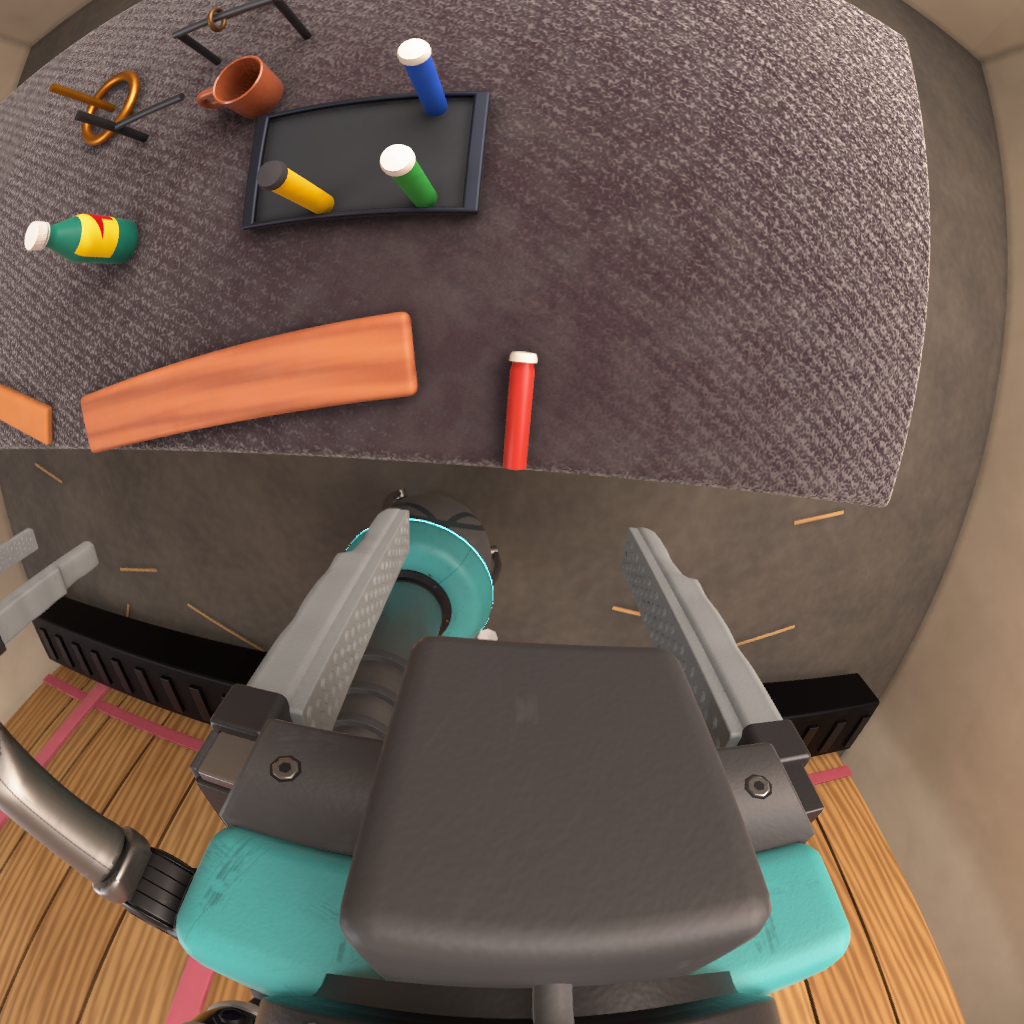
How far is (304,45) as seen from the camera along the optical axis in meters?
0.261

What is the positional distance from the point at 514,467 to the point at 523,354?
10.4 cm

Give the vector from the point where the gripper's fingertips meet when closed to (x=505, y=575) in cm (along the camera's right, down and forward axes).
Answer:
(-2.2, 18.5, 121.4)

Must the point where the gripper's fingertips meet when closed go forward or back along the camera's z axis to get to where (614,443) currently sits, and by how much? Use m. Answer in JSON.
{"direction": "forward", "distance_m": 0.264}

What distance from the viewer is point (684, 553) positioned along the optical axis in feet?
4.423

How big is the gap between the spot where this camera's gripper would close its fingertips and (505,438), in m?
0.261

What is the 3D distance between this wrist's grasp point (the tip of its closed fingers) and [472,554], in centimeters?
80.2

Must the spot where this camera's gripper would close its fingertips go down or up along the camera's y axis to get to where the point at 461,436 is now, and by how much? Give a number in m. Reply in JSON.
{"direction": "up", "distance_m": 0.083}

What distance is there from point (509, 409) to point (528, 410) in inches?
0.68

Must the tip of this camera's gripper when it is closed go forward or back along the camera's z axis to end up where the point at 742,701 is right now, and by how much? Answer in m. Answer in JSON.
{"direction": "back", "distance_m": 0.087}

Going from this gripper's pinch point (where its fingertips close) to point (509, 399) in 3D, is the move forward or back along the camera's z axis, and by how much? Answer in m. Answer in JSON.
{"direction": "forward", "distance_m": 0.232}

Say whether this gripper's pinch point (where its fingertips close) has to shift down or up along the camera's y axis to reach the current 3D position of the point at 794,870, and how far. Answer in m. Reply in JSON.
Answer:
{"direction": "down", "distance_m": 0.035}

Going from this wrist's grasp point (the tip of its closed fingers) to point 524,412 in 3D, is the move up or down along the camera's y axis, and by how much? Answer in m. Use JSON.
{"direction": "up", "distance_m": 0.099}

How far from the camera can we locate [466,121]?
1.002 ft

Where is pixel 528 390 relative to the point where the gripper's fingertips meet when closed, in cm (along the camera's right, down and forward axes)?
(1.3, -11.8, 22.6)

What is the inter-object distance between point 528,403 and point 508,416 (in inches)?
0.87

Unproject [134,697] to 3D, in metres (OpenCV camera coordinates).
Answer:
(-1.645, 0.808, 1.377)

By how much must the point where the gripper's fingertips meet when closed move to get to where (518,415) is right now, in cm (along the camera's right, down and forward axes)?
(0.4, -9.7, 23.3)

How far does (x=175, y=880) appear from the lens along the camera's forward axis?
0.284 meters

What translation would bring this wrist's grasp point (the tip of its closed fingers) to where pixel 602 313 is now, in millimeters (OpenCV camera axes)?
(81, -193, 217)
